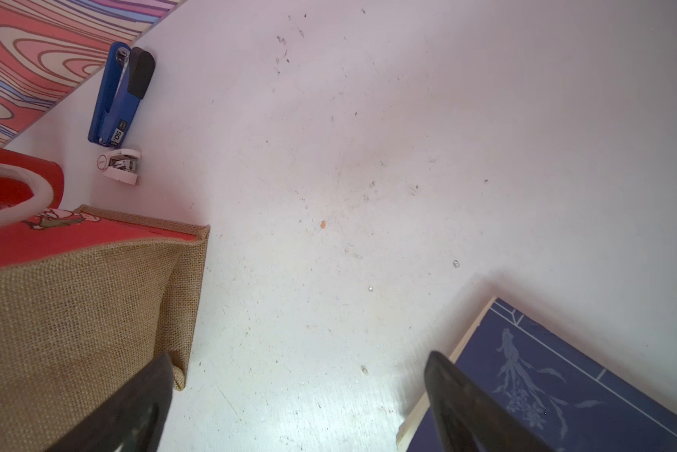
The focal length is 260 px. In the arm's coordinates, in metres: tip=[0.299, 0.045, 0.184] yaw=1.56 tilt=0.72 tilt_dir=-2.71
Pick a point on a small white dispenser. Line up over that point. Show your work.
Small white dispenser: at (119, 166)
Where the gripper would land: (364, 305)
Gap right in the image ≈ -0.351 m
Gap up in the image ≈ 0.172 m
Image right, in the arm's axes = (cos(yaw), sin(yaw)) = (cos(1.56), sin(1.56)) = (0.011, 1.000)
Image up, in the arm's axes = (-sin(yaw), cos(yaw)) = (-1.000, 0.011)
Move = gap right × image right + gap up × image up = -0.351 × (0.011, 1.000) + 0.172 × (-1.000, 0.011) = (-0.176, -0.349) m
Goal = tip + move = (0.299, 0.045) + (-0.176, -0.349) = (0.123, -0.304) m
Length of the move = √((-0.176)² + (-0.349)²) = 0.391 m
Lined up before moving (within 0.02 m)? 0.391 ≥ 0.02, so no
